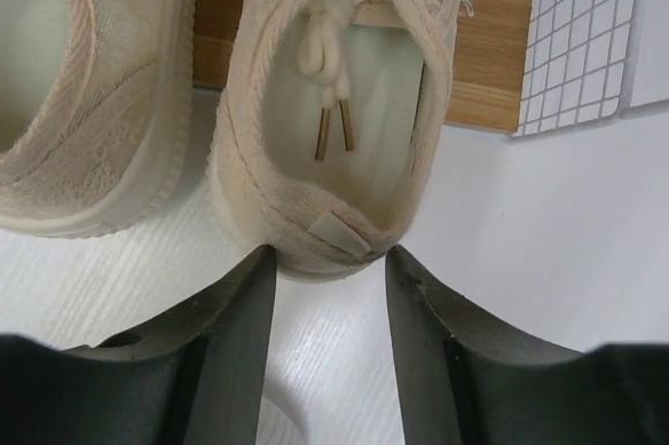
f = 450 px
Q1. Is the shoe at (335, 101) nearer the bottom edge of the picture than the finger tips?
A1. No.

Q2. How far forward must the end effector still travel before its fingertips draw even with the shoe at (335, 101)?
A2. 0.029 metres ahead.

